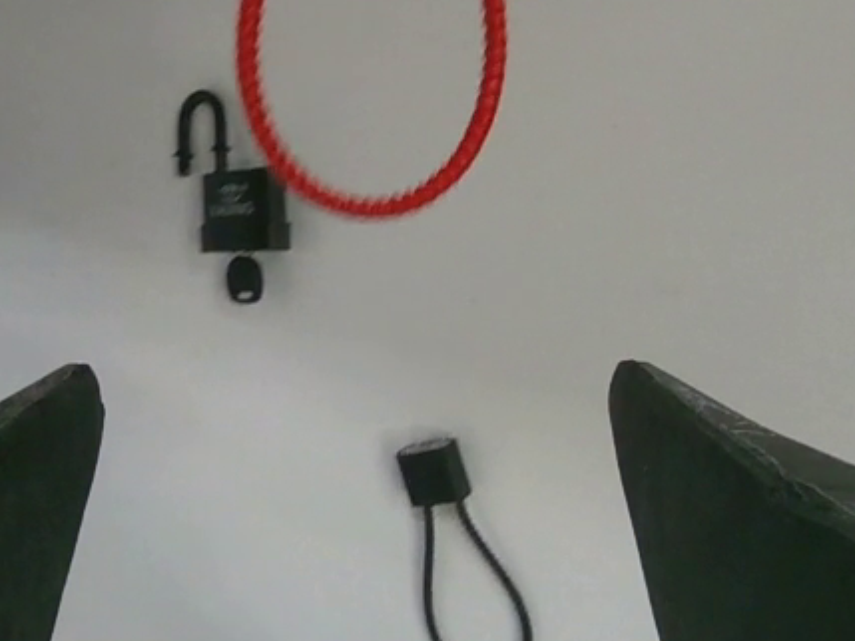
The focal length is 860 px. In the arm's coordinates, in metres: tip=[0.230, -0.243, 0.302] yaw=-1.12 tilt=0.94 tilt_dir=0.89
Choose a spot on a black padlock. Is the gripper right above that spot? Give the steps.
Black padlock: pixel (240, 210)
Going straight down, the gripper lands at: (676, 278)
Gap right in the image ≈ -0.236 m
Gap up in the image ≈ 0.033 m
Image right, in the arm's axes = (cos(yaw), sin(yaw)) = (cos(-1.12), sin(-1.12)) = (0.436, -0.900)
Image up, in the arm's axes = (-sin(yaw), cos(yaw)) = (0.900, 0.436)
Move = gap right × image right + gap up × image up = -0.236 × (0.436, -0.900) + 0.033 × (0.900, 0.436) = (-0.073, 0.227) m
Target = tip + move = (0.230, -0.243) + (-0.073, 0.227) = (0.157, -0.016) m
Length of the move = √((-0.073)² + 0.227²) = 0.238 m
Lined up (within 0.02 m)? 0.238 ≥ 0.02, so no
